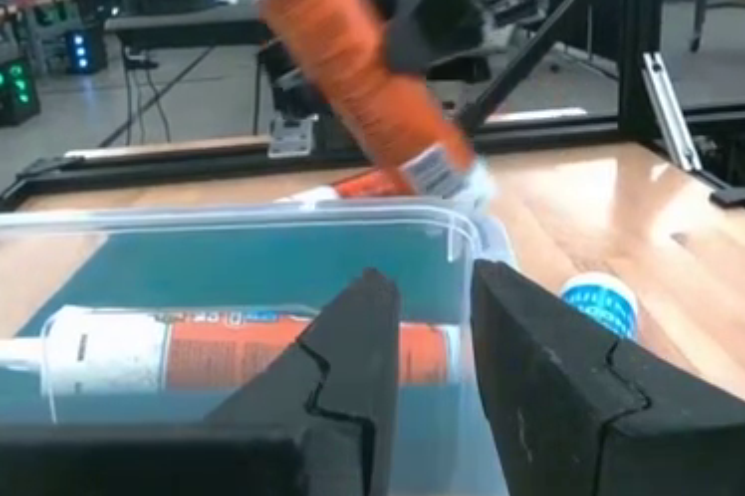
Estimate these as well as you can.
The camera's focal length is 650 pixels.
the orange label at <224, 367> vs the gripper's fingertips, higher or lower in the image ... lower
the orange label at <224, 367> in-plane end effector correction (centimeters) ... left 6, down 8
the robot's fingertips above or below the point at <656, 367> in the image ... above
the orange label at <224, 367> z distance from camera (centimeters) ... 21
